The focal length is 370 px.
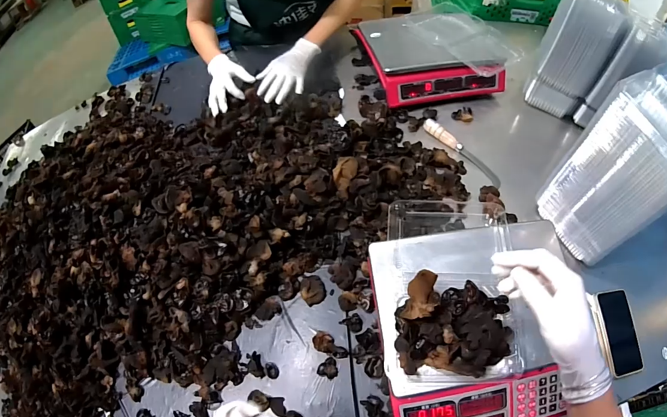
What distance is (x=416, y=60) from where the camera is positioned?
75.3 cm

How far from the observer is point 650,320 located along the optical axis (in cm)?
49.6

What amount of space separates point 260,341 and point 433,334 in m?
0.299

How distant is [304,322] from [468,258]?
279 mm

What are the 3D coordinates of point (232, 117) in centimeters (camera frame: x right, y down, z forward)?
(-23.0, -20.7, 79.6)

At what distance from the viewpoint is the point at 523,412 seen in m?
0.420

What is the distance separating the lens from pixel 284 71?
0.831m

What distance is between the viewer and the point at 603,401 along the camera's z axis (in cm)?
25.2

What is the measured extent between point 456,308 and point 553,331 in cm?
16.3

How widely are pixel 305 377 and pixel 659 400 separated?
26.51 inches

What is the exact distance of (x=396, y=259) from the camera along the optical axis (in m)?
0.493

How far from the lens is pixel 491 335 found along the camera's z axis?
14.82 inches

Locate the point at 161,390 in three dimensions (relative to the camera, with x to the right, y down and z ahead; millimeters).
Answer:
(-320, 298, 547)

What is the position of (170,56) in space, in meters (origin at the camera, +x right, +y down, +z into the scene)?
(-1.232, -1.155, 2.394)

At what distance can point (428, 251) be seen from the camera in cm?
50.7

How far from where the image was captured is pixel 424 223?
630 mm
